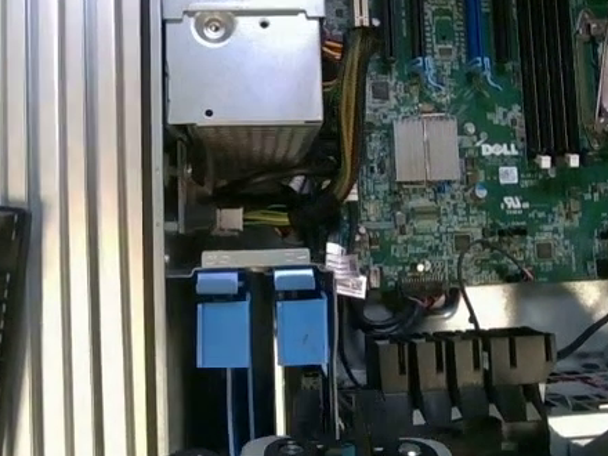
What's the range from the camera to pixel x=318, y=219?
29.6 cm
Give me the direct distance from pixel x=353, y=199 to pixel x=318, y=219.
2.6 cm
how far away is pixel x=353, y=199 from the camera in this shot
30.9 cm
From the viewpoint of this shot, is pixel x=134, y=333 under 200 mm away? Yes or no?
no
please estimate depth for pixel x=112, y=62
37.3 cm
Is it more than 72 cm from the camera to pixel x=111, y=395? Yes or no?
no
